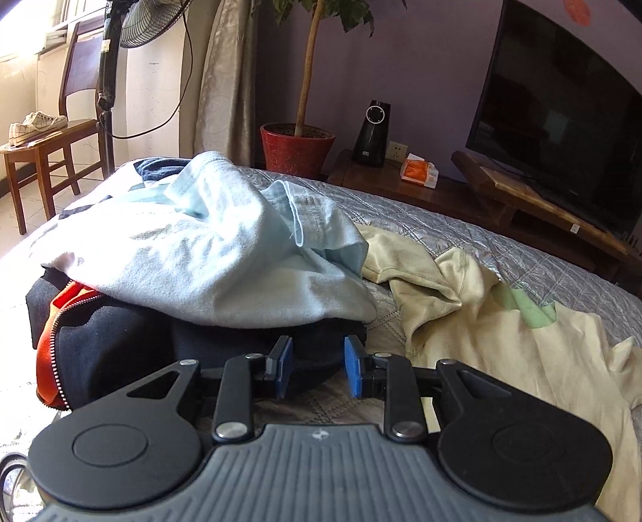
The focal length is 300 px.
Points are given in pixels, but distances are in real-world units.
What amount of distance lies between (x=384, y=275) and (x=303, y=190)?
0.123 meters

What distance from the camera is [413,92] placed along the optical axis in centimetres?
106.7

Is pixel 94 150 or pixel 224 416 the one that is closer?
pixel 224 416

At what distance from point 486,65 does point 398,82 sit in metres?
0.431

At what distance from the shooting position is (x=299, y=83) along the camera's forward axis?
1093mm

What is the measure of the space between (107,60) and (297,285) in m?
0.907

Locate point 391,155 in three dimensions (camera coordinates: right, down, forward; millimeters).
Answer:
(317, -513, 1218)

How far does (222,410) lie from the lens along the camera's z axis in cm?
6.6

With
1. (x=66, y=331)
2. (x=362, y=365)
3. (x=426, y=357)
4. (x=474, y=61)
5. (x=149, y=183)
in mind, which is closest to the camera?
(x=362, y=365)

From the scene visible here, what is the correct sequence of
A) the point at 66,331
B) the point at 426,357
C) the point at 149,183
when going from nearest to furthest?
the point at 66,331, the point at 426,357, the point at 149,183

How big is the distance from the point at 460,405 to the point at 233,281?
14.7 cm

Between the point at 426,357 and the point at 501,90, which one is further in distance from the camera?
the point at 501,90

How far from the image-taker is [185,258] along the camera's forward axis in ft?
0.618

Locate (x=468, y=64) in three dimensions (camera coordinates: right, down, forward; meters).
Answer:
(0.646, -0.896, 0.934)

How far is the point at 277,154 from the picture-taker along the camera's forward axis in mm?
905

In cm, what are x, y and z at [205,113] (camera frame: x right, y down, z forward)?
(-40.6, -56.3, 89.8)

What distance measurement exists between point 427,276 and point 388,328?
0.073m

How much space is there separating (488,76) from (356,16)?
497 mm

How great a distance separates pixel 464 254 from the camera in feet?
1.045

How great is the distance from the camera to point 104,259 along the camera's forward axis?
0.173 metres

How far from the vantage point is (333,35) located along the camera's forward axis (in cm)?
96.9

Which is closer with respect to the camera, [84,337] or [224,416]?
[224,416]

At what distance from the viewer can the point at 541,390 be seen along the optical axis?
21.1 cm
